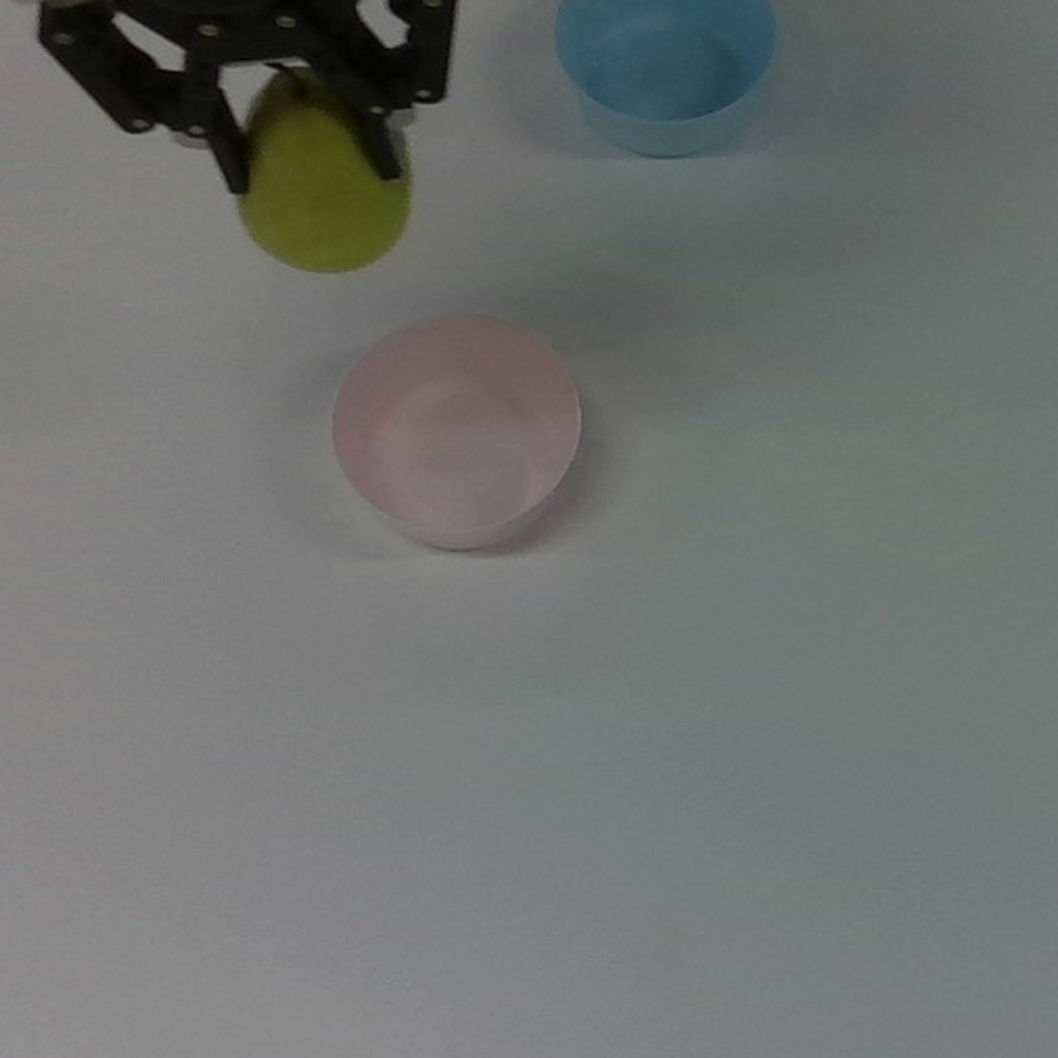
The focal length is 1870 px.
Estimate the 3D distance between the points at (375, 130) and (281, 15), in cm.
7.7
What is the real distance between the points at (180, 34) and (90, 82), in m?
0.040
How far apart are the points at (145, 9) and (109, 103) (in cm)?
5.0
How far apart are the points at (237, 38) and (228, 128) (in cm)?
6.7
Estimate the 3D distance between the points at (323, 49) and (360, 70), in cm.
2.0
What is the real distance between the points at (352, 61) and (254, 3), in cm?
6.4
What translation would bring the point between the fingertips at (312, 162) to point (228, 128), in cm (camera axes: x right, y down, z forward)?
-2.6, -0.8, -2.1
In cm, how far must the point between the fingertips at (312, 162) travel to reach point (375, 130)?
4.2
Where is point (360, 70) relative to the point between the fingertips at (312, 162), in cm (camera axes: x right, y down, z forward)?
3.2, -2.0, -6.2
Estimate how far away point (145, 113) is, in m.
0.656
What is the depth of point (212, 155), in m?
0.684
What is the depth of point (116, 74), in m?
0.637
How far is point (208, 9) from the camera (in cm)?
57.9
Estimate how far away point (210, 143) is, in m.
0.677
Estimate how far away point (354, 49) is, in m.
0.647
